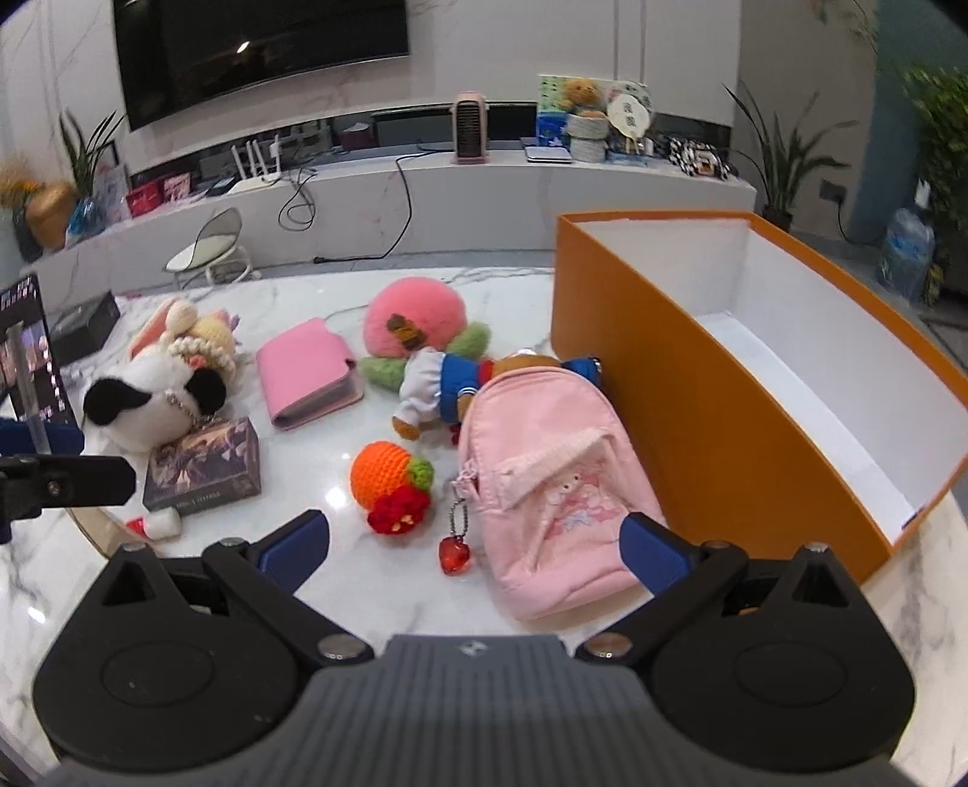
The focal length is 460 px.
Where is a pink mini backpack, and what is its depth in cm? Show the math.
Position in the image: (552, 476)
Edge pixels: (476, 519), (633, 451)
Apparent span = √((633 - 476)² + (519 - 451)²) = 171 px
Physical span ≈ 8.3 cm
Distance from the camera = focal length × physical span / apparent span = 460 × 8.3 / 171 = 22.3 cm
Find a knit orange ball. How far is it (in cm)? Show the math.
Position in the image: (378, 471)
Edge pixels: (353, 496), (401, 448)
Apparent span = √((401 - 353)² + (496 - 448)²) = 68 px
Physical span ≈ 3.9 cm
Distance from the camera = focal length × physical span / apparent span = 460 × 3.9 / 68 = 26.4 cm
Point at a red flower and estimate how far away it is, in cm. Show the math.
Position in the image: (398, 512)
Edge pixels: (370, 526), (429, 496)
Apparent span = √((429 - 370)² + (526 - 496)²) = 66 px
Physical span ≈ 3.7 cm
Distance from the camera = focal length × physical span / apparent span = 460 × 3.7 / 66 = 25.8 cm
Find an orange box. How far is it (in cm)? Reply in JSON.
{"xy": [858, 435], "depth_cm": 27.9}
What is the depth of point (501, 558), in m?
0.20
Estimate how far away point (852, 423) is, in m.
0.29
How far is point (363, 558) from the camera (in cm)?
24.5
